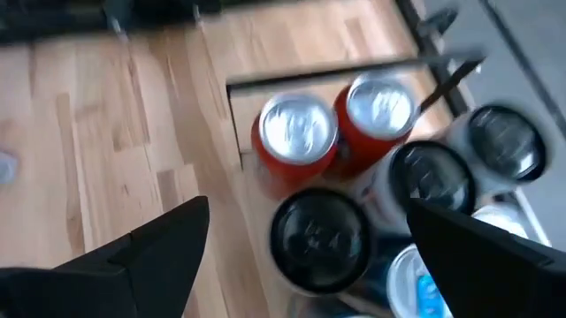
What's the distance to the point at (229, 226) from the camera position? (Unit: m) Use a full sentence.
The camera sees the point at (229, 226) at a depth of 0.34 meters.
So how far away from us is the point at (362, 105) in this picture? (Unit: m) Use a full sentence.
The point at (362, 105) has a depth from the camera of 0.21 meters.
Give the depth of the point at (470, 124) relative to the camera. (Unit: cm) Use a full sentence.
In camera coordinates, the point at (470, 124) has a depth of 18 centimeters.
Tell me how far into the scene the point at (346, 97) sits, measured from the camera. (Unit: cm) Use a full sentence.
The point at (346, 97) has a depth from the camera of 21 centimeters.
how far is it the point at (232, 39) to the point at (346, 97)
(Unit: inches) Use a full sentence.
distance from the point at (232, 39) to the point at (346, 97) is roughly 11 inches
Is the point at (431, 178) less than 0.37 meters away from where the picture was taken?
yes
